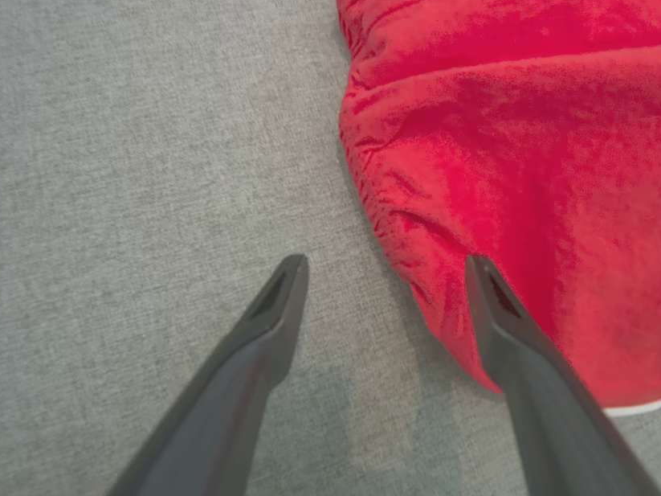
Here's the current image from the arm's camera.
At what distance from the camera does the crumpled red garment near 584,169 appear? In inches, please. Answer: 4.1 in
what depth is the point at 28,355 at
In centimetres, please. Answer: 12.4 cm
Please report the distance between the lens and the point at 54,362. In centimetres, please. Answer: 12.4 cm
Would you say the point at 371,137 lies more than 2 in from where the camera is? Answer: yes
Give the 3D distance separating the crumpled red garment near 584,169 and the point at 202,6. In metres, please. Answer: 0.158 m
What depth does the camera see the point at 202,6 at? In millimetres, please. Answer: 164 mm
